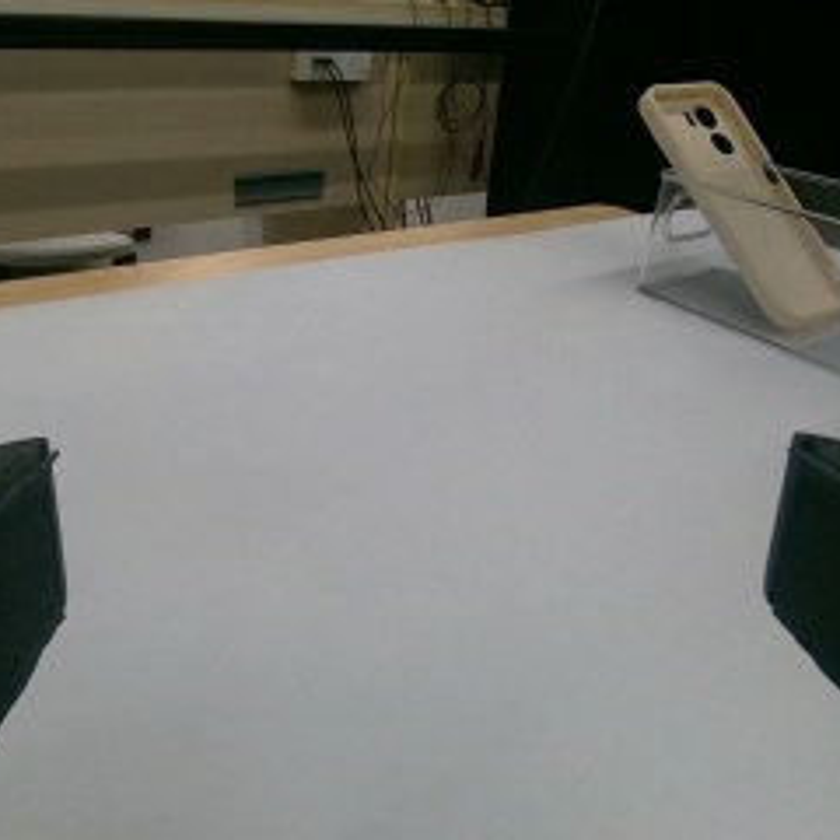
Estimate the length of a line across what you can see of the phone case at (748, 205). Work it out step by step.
Physical size ≈ 17.4 cm
Edges: (674, 86), (822, 323)
Size in pixels = √((822 - 674)² + (323 - 86)²) = 279 px
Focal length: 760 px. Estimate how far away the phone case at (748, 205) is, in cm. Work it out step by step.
Distance = focal length · physical size / size in pixels = 760 · 17.4 / 279 = 47.4 cm
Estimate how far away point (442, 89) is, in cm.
166.3
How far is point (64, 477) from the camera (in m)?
0.27
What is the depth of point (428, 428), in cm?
31.7
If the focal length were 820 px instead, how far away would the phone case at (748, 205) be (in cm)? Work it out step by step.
Distance = focal length · physical size / size in pixels = 820 · 17.4 / 279 = 51.1 cm
